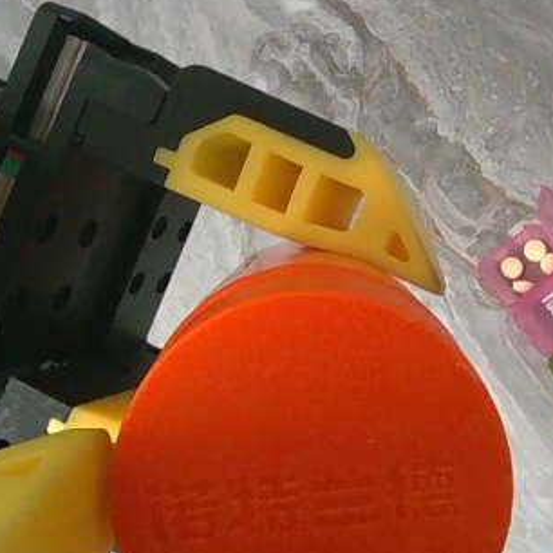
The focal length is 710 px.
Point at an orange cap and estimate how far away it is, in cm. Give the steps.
Position in the image: (311, 461)
Edge pixels: (120, 437), (505, 437)
Span in the image = 505 - 120 = 385 px
Real span ≈ 4.6 cm
Distance from the camera = focal length * real span / span in the image = 710 * 4.6 / 385 = 8.5 cm
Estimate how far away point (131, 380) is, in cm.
17.1
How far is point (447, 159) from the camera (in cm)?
40.2
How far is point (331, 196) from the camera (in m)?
0.148
